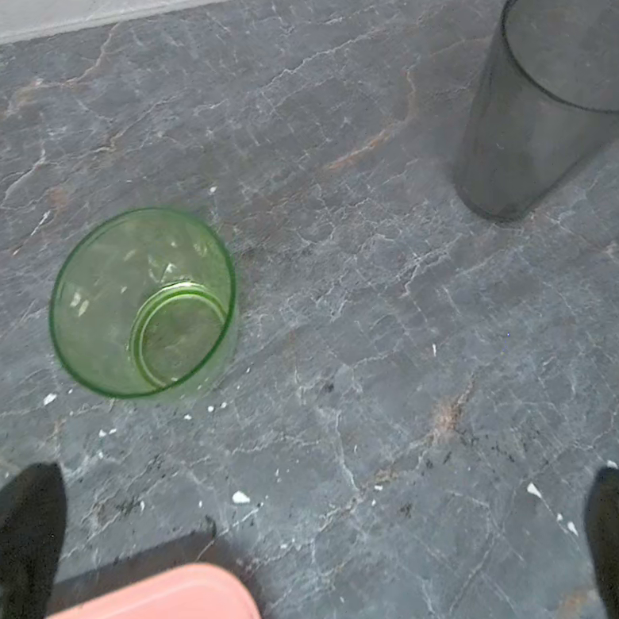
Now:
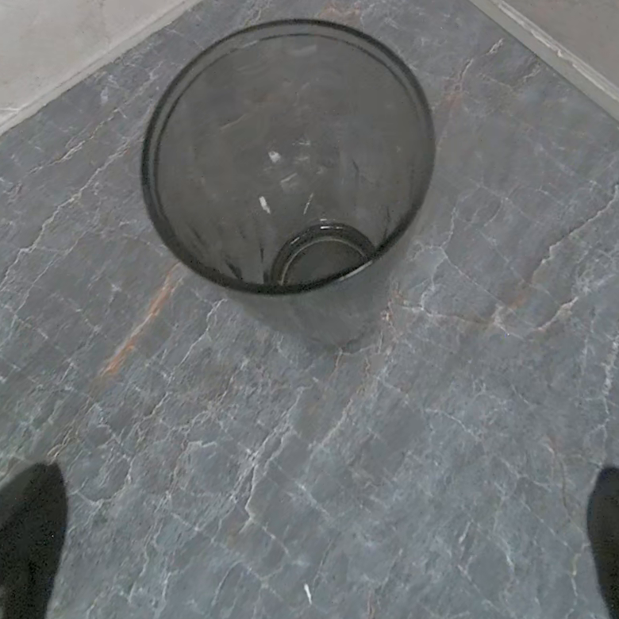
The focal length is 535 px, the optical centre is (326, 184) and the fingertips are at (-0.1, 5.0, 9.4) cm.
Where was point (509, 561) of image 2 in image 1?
[573, 389]
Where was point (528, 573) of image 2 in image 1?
[583, 400]
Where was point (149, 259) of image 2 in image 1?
[373, 112]
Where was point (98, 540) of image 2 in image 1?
[303, 262]
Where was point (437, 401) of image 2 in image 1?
[552, 280]
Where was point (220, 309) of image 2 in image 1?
[416, 163]
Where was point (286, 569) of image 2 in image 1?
[423, 330]
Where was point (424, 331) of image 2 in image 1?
[555, 235]
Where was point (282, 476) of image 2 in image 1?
[434, 278]
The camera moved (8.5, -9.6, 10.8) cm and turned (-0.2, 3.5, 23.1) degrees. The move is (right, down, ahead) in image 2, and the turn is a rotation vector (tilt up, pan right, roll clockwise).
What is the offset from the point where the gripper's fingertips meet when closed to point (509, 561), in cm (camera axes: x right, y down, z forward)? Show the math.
Same point in image 1: (573, 389)
Lens distortion: small
Corrected for the turn = (573, 389) rotated by (0.2, -3.5, -23.1) degrees = (593, 277)
Disparity in y = 277 - 561 = -284 px
Pixels from centre = 277 - 184 = 93 px
Depth = (focal length * move down - pixels from centre * move ahead) / disparity = (535 * (-9.6) - 93 * 10.8) / (-284) = (-5136 - 1004.4) / (-284) = -6140.4 / (-284) = 21.6 cm
Right of the camera ~ 7.5 cm
Down from the camera ~ 14.3 cm
From the fingertips = (right, down, depth) - fingertips = (7.5, 14.3, 21.6) - (-0.1, 5.0, 9.4) = (7.6, 9.3, 12.2) cm
Is that point where the fingertips would close? no
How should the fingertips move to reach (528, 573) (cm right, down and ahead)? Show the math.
Same point in image 1: (583, 400)
Lens distortion: small
Corrected for the turn = (583, 400) rotated by (0.2, -3.5, -23.1) degrees = (605, 283)
Disparity in y = 283 - 573 = -290 px
Pixels from centre = 283 - 184 = 99 px
Depth = (focal length * move down - pixels from centre * move ahead) / disparity = (535 * (-9.6) - 99 * 10.8) / (-290) = (-5136 - 1069.2) / (-290) = -6205.2 / (-290) = 21.4 cm
Right of the camera ~ 8.2 cm
Down from the camera ~ 14.6 cm
From the fingertips = (right, down, depth) - fingertips = (8.2, 14.6, 21.4) - (-0.1, 5.0, 9.4) = (8.3, 9.6, 12.0) cm
Is that point where the fingertips would close? no
